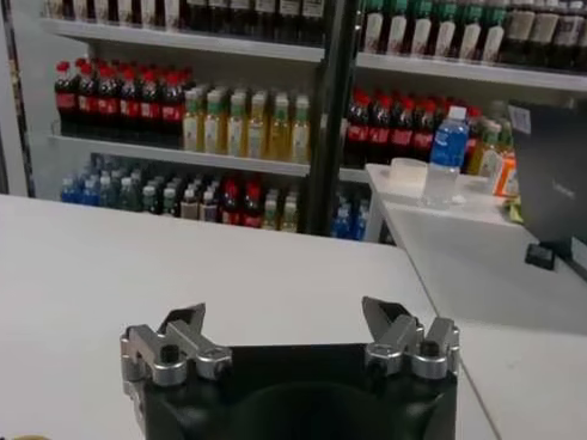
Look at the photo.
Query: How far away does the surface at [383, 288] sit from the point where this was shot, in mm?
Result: 506 millimeters
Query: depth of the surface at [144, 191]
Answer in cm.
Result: 136.3 centimeters
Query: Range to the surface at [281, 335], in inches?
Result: 15.7 inches
